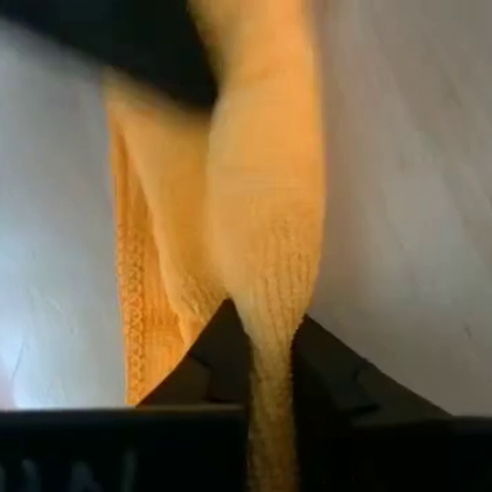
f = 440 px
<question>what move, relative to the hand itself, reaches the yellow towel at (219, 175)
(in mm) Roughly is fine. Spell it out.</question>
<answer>left eleven millimetres, then up thirty-eight millimetres, then forward zero millimetres</answer>
